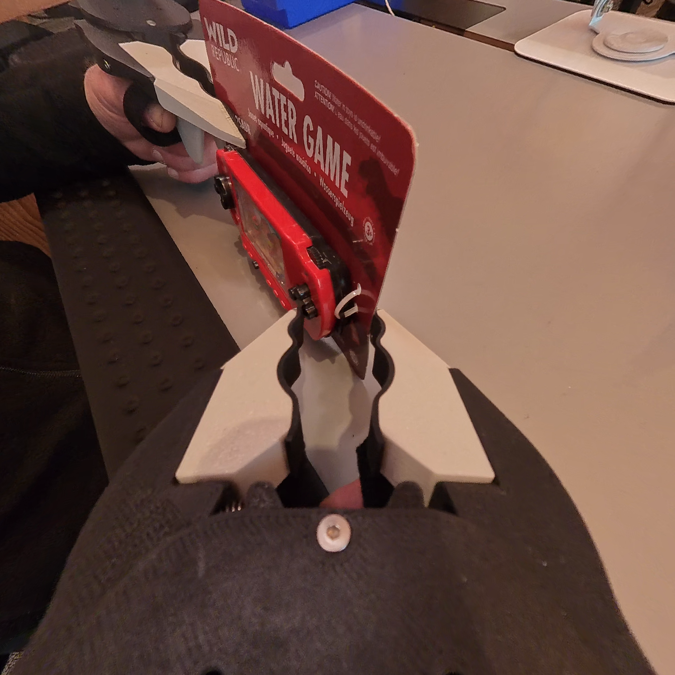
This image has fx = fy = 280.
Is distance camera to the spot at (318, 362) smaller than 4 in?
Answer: no
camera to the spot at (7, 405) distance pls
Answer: 8.4 in
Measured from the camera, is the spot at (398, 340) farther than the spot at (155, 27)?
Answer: no
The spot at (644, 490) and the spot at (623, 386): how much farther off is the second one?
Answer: 1.0 in
